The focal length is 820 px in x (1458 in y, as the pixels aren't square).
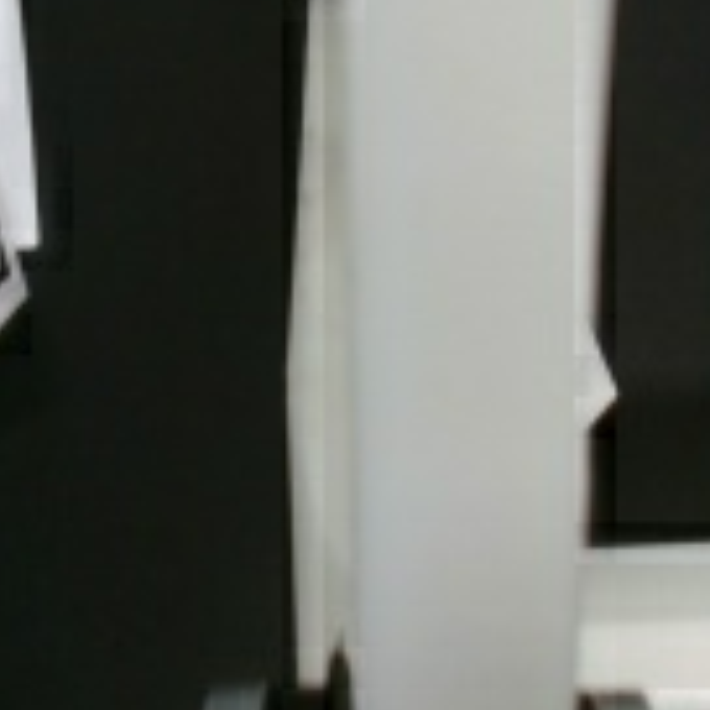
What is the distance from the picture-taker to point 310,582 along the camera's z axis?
0.29m

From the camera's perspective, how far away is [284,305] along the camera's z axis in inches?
11.12

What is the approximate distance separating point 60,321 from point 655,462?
0.21 m

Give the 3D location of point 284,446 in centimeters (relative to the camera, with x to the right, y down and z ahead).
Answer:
(-2.5, 1.8, 29.1)

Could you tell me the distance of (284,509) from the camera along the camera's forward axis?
29.5 cm

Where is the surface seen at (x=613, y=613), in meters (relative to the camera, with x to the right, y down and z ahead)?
(0.083, 0.047, 0.265)

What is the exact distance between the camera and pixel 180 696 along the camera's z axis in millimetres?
313

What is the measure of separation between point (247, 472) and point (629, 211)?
0.458 feet

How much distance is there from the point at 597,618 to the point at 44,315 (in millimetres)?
196

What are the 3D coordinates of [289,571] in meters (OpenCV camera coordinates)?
(-0.023, 0.044, 0.298)

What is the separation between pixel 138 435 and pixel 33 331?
0.135 ft

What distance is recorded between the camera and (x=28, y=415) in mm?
298

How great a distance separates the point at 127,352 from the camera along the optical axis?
29.0 centimetres

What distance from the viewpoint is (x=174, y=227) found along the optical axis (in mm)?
281

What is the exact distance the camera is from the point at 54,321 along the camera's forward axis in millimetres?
291

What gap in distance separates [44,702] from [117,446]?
0.221ft

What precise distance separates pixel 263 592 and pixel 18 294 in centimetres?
10.3

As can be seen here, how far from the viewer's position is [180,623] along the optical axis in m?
0.31
